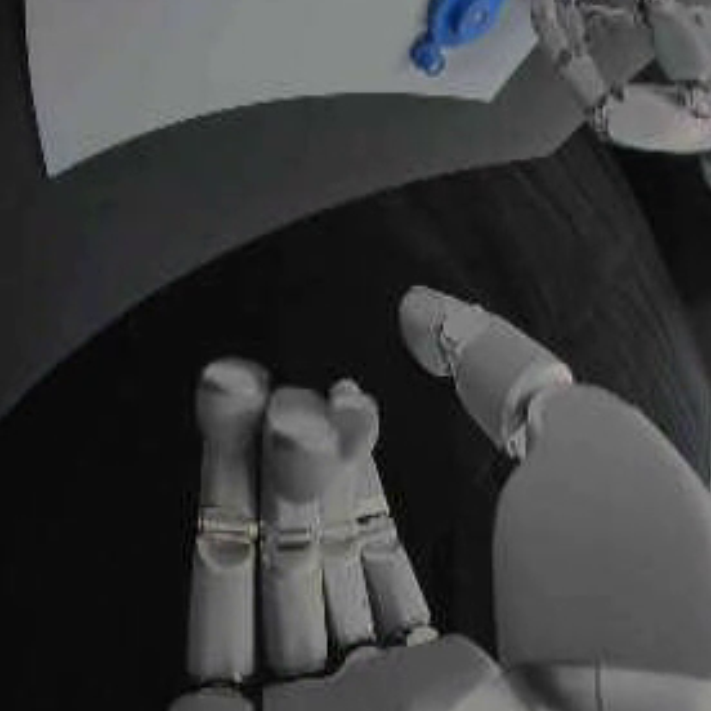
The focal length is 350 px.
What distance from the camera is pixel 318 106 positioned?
0.235 metres

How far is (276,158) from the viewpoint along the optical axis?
9.96 inches

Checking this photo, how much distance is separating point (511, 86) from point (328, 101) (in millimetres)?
252

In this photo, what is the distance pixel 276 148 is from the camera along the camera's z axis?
0.244m

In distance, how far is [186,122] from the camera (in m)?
0.176

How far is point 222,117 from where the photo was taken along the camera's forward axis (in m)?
0.191

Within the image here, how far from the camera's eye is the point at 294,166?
27.4cm

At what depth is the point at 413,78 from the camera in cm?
25.5

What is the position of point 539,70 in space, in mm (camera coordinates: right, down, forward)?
(202, -294, 343)

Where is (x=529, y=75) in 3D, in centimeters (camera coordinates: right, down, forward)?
(18.8, -28.4, 34.4)

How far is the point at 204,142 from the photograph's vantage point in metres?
0.196

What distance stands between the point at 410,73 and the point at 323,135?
0.256 ft

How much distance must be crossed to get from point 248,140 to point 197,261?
0.331 feet

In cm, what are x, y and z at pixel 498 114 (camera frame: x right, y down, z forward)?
(17.2, -26.5, 40.3)

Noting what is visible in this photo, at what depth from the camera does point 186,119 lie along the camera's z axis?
6.81 inches
